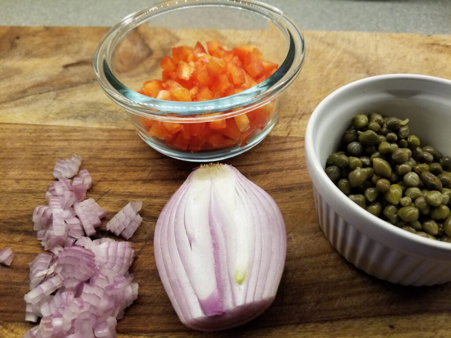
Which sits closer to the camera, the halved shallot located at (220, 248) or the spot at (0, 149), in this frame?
The halved shallot located at (220, 248).
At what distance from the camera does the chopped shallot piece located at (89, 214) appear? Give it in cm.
Approximately 22.1 cm.
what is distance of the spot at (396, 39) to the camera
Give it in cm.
About 28.4 cm.
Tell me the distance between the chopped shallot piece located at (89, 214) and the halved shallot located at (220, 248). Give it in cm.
Just about 5.2 cm.
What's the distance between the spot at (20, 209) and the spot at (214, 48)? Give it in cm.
Straight line: 9.3 cm.
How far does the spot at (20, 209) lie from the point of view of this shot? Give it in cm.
Approximately 22.8 cm.
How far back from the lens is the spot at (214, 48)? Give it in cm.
24.8 cm, roughly.
